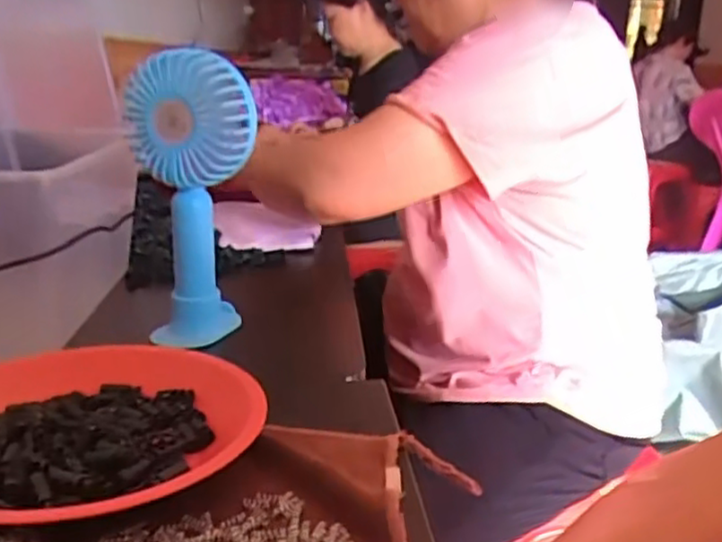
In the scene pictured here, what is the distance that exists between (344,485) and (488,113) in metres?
0.511

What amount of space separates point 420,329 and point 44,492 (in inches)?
23.08

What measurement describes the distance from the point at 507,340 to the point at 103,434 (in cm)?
52.9

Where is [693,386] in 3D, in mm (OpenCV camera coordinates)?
(647, 224, 1385)

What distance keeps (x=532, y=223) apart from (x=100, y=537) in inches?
24.10

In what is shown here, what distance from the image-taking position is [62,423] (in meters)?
0.380

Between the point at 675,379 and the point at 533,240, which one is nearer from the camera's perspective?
the point at 533,240

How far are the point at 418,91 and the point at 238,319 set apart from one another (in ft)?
1.187

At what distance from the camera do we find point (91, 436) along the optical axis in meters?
0.372

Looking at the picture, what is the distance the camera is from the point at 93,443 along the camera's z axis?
365 millimetres

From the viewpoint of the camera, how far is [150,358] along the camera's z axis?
18.55 inches

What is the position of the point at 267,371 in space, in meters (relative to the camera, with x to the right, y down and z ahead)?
(-0.097, 0.104, 0.743)

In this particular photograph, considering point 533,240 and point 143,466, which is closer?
point 143,466

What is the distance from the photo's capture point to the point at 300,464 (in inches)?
14.36

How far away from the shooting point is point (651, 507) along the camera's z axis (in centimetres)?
24.8

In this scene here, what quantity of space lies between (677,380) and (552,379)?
72.4 cm

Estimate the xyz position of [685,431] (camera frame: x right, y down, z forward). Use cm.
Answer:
(63.9, 31.5, 140.1)

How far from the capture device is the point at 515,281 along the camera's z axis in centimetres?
82.1

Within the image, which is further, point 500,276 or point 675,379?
point 675,379

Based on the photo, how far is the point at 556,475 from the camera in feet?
2.552

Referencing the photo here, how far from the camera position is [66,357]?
470 millimetres

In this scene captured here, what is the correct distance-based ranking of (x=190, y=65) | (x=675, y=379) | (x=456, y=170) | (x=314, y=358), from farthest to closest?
(x=675, y=379) > (x=456, y=170) > (x=314, y=358) > (x=190, y=65)

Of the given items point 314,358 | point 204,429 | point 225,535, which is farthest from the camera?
point 314,358
